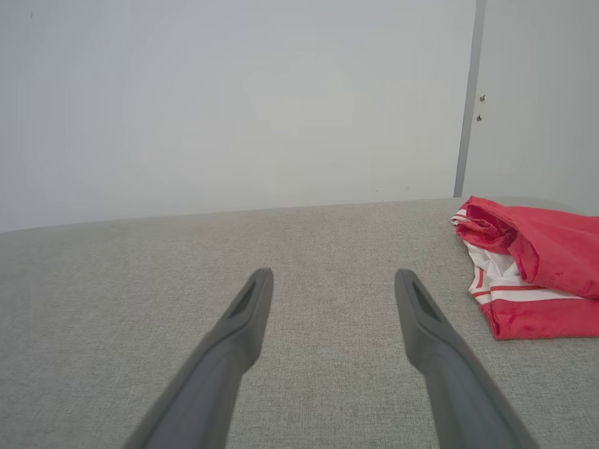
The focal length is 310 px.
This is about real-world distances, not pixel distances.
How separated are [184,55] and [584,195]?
34.66 inches

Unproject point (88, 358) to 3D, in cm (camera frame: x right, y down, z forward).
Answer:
(-17.0, 10.8, 25.9)

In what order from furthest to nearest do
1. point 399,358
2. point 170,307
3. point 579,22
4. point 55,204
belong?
point 55,204, point 579,22, point 170,307, point 399,358

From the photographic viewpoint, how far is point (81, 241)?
46.5 centimetres

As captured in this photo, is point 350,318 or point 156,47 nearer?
point 350,318

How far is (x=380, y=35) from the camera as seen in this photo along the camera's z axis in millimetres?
507

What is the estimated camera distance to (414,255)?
30.9cm

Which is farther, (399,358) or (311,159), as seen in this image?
(311,159)

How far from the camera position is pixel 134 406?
0.217m

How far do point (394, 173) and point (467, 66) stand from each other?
0.232 m

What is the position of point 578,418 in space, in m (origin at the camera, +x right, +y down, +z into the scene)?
(0.166, 0.116, 0.160)

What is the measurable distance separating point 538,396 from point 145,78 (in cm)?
70.7

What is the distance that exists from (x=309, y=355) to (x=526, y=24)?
66.3 cm

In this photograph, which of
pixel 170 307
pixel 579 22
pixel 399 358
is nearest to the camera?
pixel 399 358

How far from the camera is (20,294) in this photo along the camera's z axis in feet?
1.189

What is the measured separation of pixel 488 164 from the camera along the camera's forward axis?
0.618m

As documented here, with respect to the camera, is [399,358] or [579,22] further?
[579,22]

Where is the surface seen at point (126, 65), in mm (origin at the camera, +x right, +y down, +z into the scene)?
(-314, -289, 576)

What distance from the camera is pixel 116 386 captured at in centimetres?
23.2

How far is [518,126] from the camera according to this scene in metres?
0.577

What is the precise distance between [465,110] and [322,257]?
0.445 m

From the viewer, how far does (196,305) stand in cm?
28.9

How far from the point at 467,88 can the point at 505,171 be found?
0.213 m
